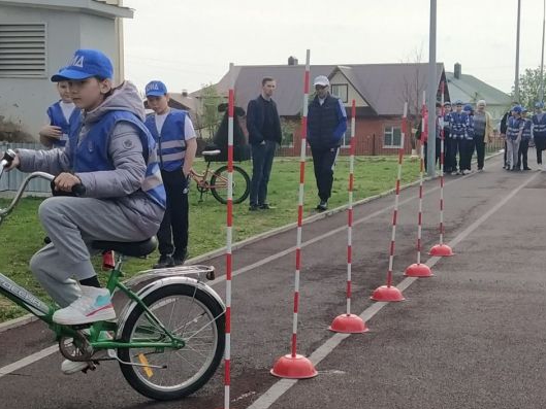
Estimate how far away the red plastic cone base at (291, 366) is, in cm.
656.6
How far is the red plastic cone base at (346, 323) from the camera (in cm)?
793.4
